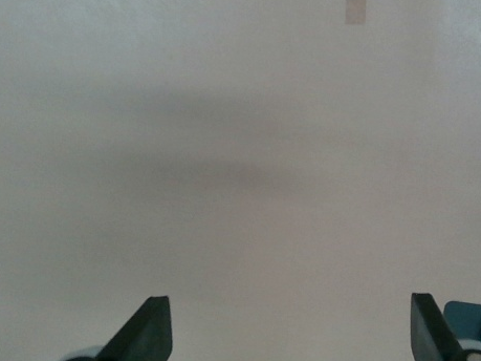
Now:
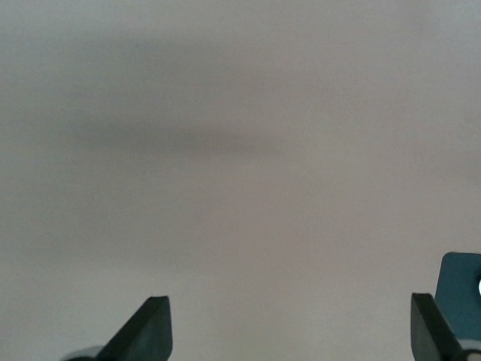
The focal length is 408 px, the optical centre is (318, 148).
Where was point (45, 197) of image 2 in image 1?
[70, 217]
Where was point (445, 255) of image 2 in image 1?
[448, 303]
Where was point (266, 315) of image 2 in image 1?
[265, 352]
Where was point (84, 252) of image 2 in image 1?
[98, 272]
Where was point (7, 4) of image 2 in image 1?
[61, 43]
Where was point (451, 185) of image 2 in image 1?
[453, 230]
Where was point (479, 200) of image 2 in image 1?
out of view
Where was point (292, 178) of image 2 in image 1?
[298, 214]
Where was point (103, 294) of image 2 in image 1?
[110, 316]
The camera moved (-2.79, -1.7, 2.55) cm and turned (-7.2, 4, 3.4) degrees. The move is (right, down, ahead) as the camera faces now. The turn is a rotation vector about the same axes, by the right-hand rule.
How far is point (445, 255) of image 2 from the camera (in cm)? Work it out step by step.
Same point in image 1: (448, 303)
Lens distortion: small
Without the rotation = (448, 303) rotated by (7.2, -4, -3.4) degrees = (420, 238)
Parallax in x = 420 - 445 = -25 px
Pixels from centre = 420 - 318 = 102 px
Depth = (focal length × move right - pixels from centre × move ahead) / parallax = (408 × (-2.79) - 102 × 2.55) / (-25) = (-1138.32 - 260.1) / (-25) = -1398.42 / (-25) = 55.9 cm
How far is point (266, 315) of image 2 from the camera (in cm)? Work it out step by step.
Same point in image 1: (265, 352)
Lens distortion: small
Without the rotation = (265, 352) rotated by (7.2, -4, -3.4) degrees = (250, 297)
Parallax in y = 297 - 315 = -18 px
Pixels from centre = 297 - 148 = 149 px
Depth = (focal length × move down - pixels from centre × move ahead) / parallax = (408 × (-1.7) - 149 × 2.55) / (-18) = (-693.6 - 379.95) / (-18) = -1073.55 / (-18) = 59.6 cm
